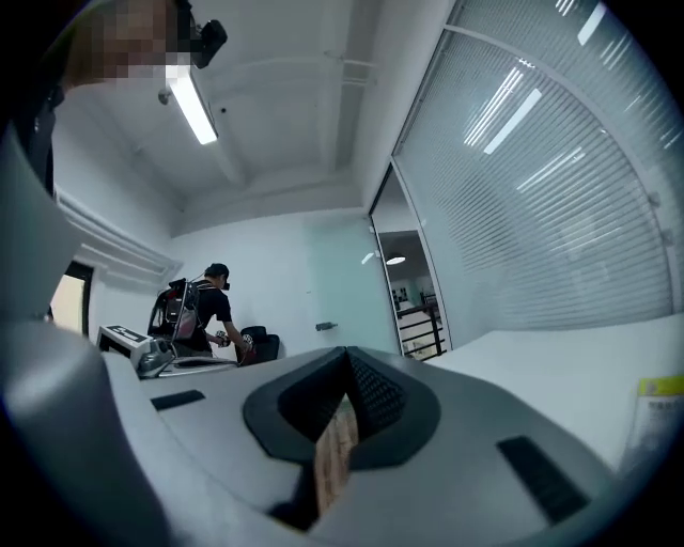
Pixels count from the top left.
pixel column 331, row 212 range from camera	6.3 ft
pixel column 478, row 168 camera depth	1.7 ft
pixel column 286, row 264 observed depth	5.6 ft
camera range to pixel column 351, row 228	6.2 ft
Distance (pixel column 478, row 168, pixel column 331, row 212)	5.3 ft
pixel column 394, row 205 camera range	7.4 ft
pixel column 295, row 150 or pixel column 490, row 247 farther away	Pixel column 295, row 150
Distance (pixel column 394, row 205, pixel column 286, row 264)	5.7 ft
